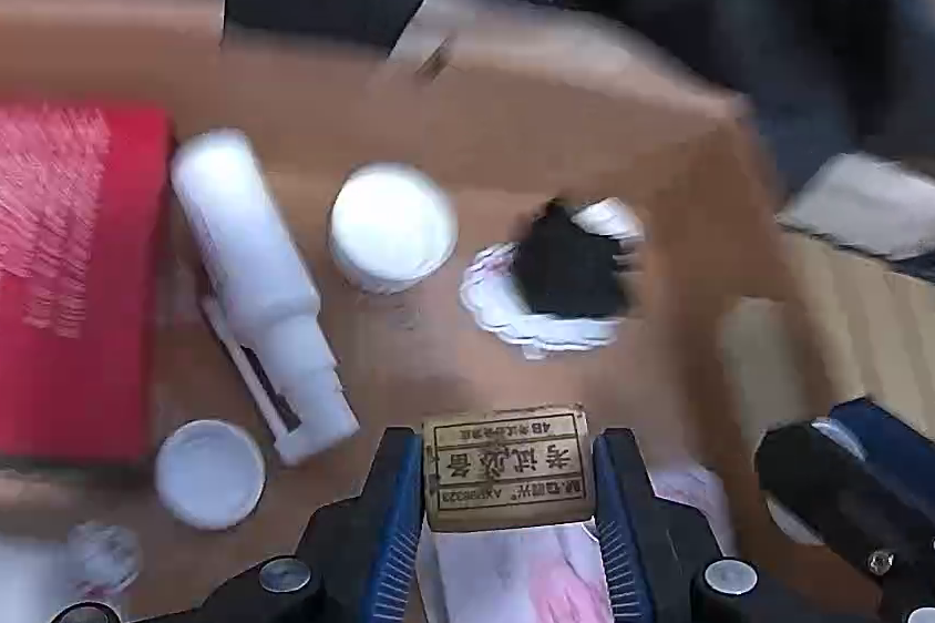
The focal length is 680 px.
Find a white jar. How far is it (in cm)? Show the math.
Pixel: (392, 228)
Opposite edges: (343, 182), (434, 273)
Apparent span = sqrt((434 - 343)^2 + (273 - 182)^2) = 129 px
True span: about 4.2 cm
Depth = focal length * true span / apparent span = 680 * 4.2 / 129 = 22.1 cm
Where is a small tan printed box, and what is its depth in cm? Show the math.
Pixel: (506, 467)
Opposite edges: (502, 411), (510, 530)
Apparent span = sqrt((510 - 502)^2 + (530 - 411)^2) = 119 px
True span: about 2.4 cm
Depth = focal length * true span / apparent span = 680 * 2.4 / 119 = 13.7 cm
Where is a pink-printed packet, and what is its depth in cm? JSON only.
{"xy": [528, 622], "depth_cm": 17.2}
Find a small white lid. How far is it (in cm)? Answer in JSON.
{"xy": [209, 472], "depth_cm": 16.5}
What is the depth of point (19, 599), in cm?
10.4
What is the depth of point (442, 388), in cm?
21.7
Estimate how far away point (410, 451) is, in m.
0.114
